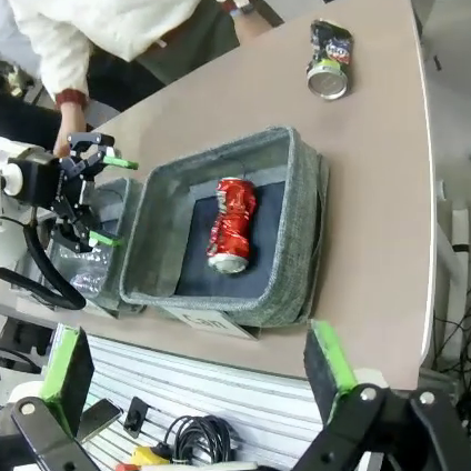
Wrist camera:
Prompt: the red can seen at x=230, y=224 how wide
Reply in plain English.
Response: 0.046 m

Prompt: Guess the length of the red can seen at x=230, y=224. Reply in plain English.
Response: About 0.126 m, I think.

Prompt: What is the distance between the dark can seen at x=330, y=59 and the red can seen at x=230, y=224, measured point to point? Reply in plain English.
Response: Roughly 0.270 m.

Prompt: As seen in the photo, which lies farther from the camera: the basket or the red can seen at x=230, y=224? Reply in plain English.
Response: Farther: the red can

